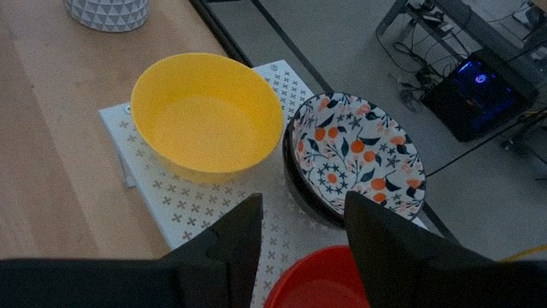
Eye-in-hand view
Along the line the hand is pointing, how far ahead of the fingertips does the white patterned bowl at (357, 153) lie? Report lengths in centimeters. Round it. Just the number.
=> 15
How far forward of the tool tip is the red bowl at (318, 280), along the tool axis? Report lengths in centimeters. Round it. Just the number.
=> 7
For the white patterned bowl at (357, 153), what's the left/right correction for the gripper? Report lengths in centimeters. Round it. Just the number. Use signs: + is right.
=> +7
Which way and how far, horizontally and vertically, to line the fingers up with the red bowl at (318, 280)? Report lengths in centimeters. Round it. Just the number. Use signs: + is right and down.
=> (+2, +10)
